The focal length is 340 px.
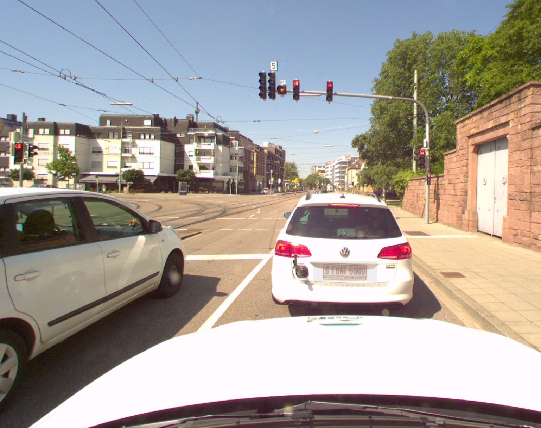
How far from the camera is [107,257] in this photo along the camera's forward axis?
380 centimetres

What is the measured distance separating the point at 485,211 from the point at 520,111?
361 cm

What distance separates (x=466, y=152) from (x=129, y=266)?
1077 cm

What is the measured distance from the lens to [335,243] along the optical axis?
366cm

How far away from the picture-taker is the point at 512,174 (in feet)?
25.1

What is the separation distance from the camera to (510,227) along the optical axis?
7.79m

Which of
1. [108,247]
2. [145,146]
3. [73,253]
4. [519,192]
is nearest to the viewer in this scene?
[73,253]

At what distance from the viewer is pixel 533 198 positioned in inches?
271

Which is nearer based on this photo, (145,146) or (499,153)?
(499,153)

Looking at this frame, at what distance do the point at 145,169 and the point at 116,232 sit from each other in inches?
2751

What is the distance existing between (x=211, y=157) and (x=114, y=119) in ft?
66.9

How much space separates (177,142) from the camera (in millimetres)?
74665

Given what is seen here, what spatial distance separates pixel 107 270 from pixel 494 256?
22.1 ft

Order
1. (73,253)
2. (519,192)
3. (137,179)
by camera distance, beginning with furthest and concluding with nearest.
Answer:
(137,179), (519,192), (73,253)

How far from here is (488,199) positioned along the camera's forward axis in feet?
31.6

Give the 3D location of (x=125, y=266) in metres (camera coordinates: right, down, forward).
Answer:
(-1.51, 0.54, 4.10)

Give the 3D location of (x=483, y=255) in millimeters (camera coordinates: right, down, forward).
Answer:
(4434, 876, 6531)

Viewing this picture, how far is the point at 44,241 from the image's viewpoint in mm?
3516

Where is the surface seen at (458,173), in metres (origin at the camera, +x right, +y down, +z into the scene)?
(6.84, -1.41, 11.30)

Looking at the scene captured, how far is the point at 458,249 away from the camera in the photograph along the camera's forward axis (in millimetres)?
7404

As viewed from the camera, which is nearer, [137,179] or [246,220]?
[246,220]

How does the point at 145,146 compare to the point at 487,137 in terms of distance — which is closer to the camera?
the point at 487,137

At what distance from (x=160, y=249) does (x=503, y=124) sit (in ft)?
29.1
